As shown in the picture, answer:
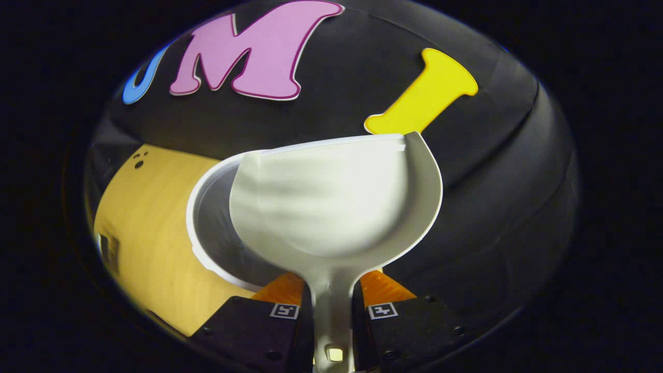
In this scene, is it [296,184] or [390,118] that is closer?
[296,184]

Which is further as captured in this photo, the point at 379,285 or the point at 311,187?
the point at 311,187

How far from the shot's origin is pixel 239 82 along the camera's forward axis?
8.82 inches

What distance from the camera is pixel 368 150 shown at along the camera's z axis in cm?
17.5

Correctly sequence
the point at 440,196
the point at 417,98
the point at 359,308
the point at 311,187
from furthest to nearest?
the point at 417,98 → the point at 311,187 → the point at 440,196 → the point at 359,308

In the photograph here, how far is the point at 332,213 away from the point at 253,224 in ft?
0.265

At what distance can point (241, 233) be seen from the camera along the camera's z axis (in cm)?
12.6

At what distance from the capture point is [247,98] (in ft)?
0.856

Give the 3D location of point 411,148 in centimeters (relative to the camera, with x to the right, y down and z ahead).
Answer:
(9.1, -5.4, 17.0)

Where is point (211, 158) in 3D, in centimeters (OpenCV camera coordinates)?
(-37.7, -11.4, 40.5)

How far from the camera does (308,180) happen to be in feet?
0.576

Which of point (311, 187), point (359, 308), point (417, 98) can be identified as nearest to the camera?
point (359, 308)

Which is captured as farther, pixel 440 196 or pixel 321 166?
pixel 321 166

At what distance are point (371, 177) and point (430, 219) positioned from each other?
7.8 centimetres

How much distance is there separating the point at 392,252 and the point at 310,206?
0.094m

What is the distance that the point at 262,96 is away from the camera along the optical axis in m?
0.262

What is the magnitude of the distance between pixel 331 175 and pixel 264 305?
0.146 m

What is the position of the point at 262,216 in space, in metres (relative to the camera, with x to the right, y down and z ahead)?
(-0.075, 0.032, 0.163)

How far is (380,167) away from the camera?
171mm

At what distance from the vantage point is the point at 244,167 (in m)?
0.166

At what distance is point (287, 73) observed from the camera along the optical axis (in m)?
0.227

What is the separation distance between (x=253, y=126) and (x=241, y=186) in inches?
9.66

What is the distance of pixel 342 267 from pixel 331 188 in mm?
89
